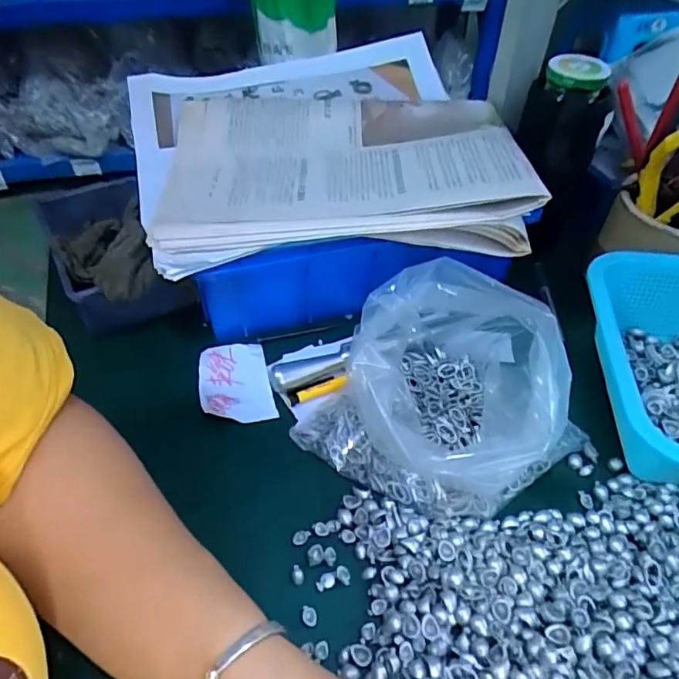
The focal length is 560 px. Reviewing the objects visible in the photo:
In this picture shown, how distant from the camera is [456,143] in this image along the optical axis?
45.1cm

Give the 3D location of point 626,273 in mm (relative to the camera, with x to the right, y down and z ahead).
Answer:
(220, -51, 426)

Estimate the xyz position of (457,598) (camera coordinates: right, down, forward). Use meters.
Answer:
(0.067, 0.147, 0.315)

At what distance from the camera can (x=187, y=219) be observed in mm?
414

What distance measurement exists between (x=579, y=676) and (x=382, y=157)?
38.0 cm

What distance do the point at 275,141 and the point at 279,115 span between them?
0.230 feet

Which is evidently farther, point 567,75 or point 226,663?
point 567,75

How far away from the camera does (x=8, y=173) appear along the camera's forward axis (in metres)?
2.22

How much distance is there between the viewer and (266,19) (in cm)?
187.4

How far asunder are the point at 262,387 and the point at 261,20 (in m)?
1.91

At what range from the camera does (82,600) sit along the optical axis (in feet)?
0.81

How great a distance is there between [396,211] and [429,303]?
0.07 m

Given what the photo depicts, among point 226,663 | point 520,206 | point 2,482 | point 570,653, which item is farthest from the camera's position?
point 520,206

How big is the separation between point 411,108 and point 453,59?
1466mm

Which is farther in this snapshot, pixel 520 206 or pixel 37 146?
pixel 37 146

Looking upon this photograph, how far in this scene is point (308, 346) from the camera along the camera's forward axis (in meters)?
0.46

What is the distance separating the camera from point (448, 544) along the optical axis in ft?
1.11

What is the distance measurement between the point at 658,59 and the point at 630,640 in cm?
49.1

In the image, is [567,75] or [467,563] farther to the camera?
[567,75]

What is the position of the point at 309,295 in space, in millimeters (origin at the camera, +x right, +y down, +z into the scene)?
(-28, -41, 527)

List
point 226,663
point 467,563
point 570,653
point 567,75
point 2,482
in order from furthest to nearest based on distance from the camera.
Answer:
point 567,75
point 467,563
point 570,653
point 2,482
point 226,663

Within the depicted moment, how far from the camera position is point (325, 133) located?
19.59 inches

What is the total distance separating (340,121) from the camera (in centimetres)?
50.2
